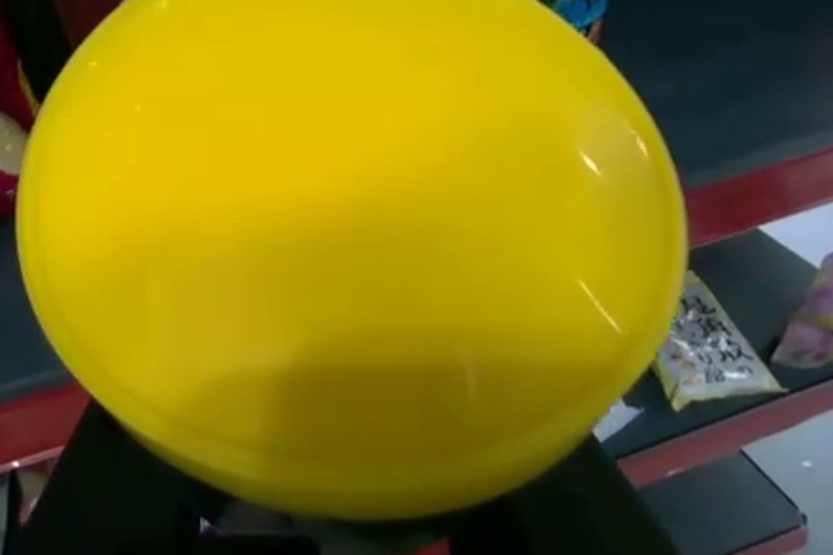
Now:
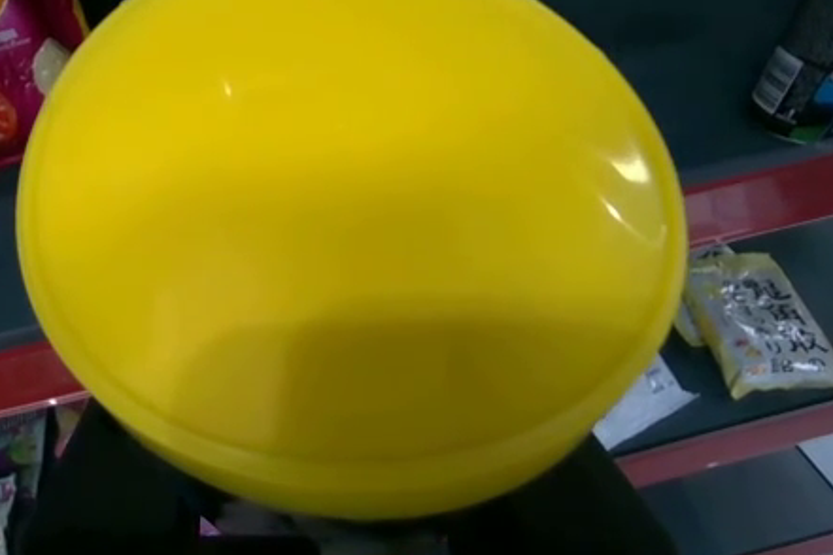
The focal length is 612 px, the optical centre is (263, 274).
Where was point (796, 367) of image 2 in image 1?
[726, 376]
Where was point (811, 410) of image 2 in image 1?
[744, 416]
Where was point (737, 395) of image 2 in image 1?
[677, 407]
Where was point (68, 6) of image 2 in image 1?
[14, 79]
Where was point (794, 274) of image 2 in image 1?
[716, 289]
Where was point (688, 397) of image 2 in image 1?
[634, 412]
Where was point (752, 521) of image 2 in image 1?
[710, 529]
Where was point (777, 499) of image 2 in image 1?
[730, 504]
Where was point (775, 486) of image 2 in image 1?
[727, 492]
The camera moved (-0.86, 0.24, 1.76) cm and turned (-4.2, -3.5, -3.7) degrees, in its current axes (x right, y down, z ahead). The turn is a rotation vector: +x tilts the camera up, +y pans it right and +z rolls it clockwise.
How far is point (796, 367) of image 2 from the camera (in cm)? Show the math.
Same point in image 1: (726, 376)
Lens distortion: small
With the camera's turn undone = (726, 376) rotated by (4.2, 3.5, 3.7) degrees = (775, 366)
Disparity in x = 775 - 796 = -21 px
Pixels from centre = 775 - 263 = 512 px
Depth = (focal length * move right - pixels from centre * move ahead) / disparity = (612 * (-0.86) - 512 * 1.76) / (-21) = (-526.32 - 901.12) / (-21) = -1427.44 / (-21) = 68.0 cm
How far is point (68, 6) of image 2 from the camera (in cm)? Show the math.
Same point in image 1: (14, 79)
Lens distortion: small
With the camera's turn undone = (14, 79) rotated by (4.2, 3.5, 3.7) degrees = (65, 19)
Disparity in y = 19 - 6 = 13 px
Pixels from centre = 19 - 274 = -255 px
Depth = (focal length * move down - pixels from centre * move ahead) / disparity = (612 * 0.24 - (-255) * 1.76) / 13 = (146.88 - (-448.8)) / 13 = 595.68 / 13 = 45.8 cm
